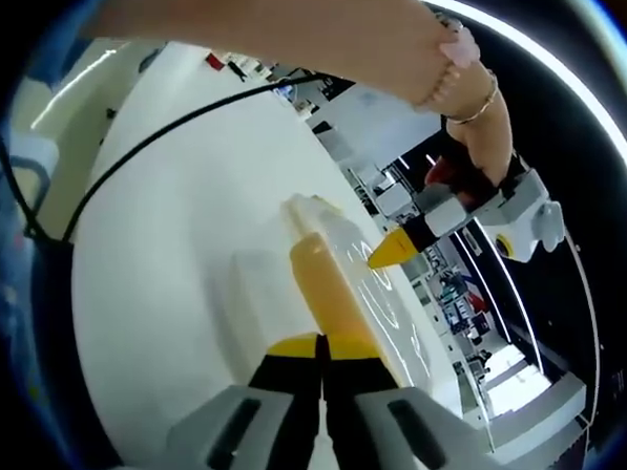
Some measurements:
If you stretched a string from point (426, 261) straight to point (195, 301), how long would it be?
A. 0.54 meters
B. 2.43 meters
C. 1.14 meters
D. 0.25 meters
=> B. 2.43 meters
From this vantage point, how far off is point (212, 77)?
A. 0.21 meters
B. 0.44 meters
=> B. 0.44 meters
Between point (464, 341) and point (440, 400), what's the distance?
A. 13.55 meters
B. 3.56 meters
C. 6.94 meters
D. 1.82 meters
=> B. 3.56 meters
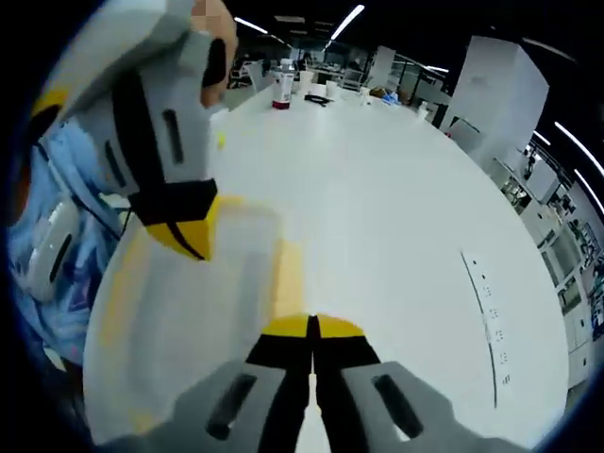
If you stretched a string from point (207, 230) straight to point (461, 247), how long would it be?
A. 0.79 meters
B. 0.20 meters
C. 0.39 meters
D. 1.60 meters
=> C. 0.39 meters
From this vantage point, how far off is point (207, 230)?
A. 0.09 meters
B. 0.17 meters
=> A. 0.09 meters
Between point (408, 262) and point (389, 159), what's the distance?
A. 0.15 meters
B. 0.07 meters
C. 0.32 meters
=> C. 0.32 meters
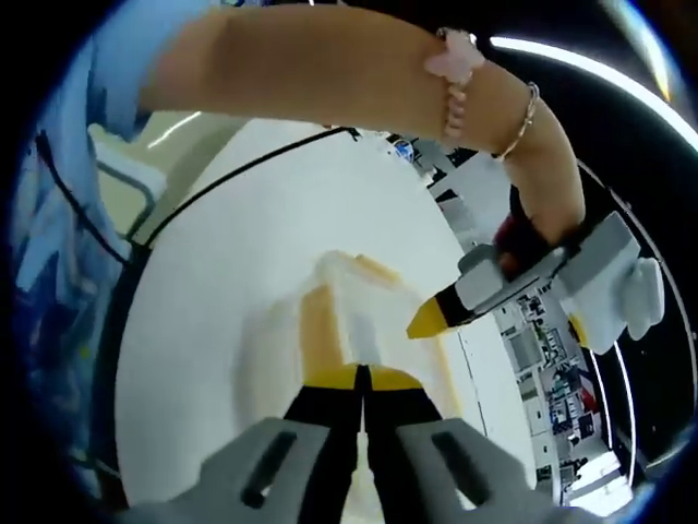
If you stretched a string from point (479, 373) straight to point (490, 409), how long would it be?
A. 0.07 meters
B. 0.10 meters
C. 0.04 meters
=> B. 0.10 meters
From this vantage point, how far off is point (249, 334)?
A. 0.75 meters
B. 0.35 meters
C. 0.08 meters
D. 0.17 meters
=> D. 0.17 meters
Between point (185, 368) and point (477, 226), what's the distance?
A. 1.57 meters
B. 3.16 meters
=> B. 3.16 meters
